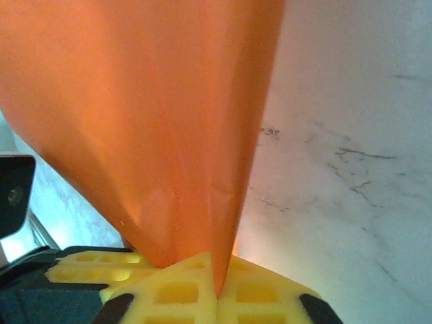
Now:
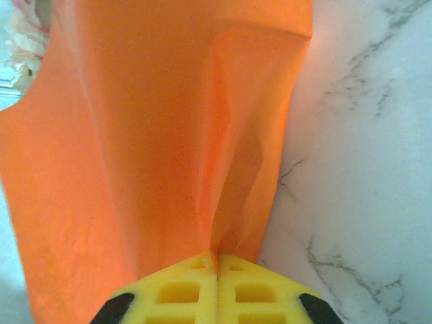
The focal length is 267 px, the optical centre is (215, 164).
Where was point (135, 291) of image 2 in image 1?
on the gripper
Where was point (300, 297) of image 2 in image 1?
on the gripper
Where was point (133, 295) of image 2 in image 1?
on the gripper
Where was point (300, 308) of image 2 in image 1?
on the gripper
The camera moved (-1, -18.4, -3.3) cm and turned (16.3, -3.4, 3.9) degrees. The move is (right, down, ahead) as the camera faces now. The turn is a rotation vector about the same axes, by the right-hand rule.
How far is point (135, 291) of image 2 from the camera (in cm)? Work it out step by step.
Match in image 1: it moves with the camera, so can't triangulate
Estimated depth ≈ 6.5 cm
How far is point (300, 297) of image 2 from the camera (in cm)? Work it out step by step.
Match in image 1: it moves with the camera, so can't triangulate
Estimated depth ≈ 6.3 cm
